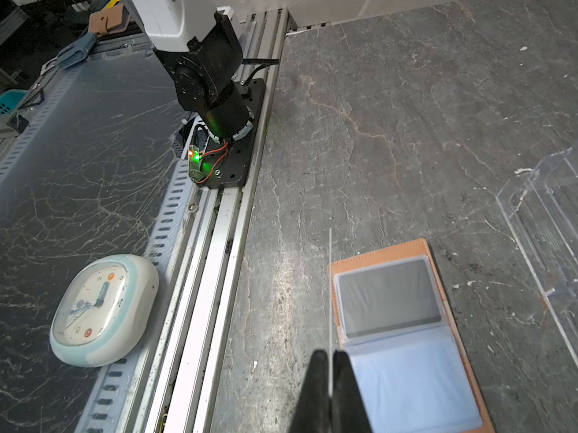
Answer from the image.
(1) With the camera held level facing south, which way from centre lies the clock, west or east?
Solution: east
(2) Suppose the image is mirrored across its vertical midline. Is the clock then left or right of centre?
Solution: right
